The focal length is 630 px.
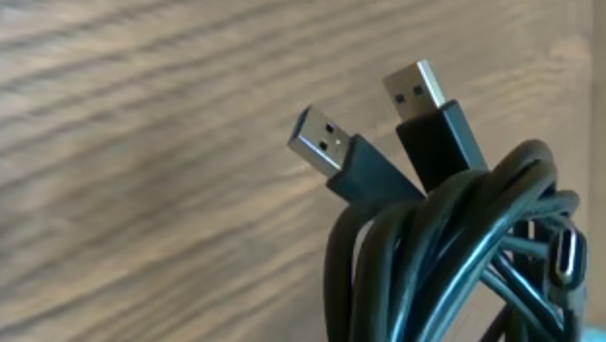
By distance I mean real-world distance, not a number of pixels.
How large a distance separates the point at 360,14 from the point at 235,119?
100 mm

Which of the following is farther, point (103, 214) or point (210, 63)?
point (210, 63)

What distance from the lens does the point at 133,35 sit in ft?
0.613

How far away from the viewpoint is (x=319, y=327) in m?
0.272

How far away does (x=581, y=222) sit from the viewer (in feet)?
2.795

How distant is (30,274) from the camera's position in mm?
162

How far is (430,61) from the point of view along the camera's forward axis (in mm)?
361

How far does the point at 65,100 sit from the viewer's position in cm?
16.9

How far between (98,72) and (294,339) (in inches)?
5.25

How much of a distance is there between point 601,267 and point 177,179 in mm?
825

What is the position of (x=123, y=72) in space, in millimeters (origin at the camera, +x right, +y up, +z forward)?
(-49, 27, 185)

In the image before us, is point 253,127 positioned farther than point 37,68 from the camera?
Yes

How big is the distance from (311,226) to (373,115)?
72 mm

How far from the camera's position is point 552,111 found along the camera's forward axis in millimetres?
633

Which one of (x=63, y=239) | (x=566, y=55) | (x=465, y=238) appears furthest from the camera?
(x=566, y=55)

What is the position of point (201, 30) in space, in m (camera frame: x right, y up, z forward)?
(-0.031, 0.044, 0.209)

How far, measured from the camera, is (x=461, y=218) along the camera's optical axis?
10.8 centimetres

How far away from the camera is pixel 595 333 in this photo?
90.8cm

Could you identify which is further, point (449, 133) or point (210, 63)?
point (210, 63)

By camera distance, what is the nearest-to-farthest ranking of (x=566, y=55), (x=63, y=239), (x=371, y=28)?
(x=63, y=239) < (x=371, y=28) < (x=566, y=55)

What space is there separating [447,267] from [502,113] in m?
0.411

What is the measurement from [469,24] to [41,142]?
0.317 m

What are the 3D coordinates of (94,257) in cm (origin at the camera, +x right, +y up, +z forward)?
(-5.6, -2.4, 17.7)
